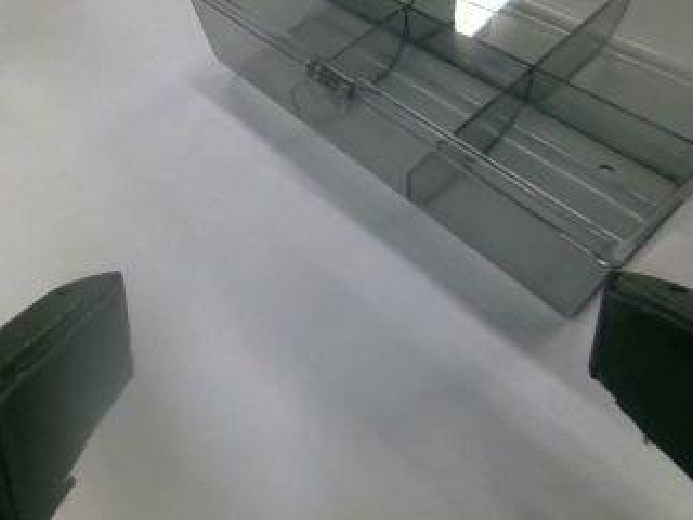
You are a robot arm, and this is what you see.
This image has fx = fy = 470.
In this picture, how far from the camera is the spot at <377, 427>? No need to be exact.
13 centimeters

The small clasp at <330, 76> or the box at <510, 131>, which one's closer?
The small clasp

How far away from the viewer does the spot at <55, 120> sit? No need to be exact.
22 centimeters

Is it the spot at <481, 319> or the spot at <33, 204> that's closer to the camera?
The spot at <481, 319>

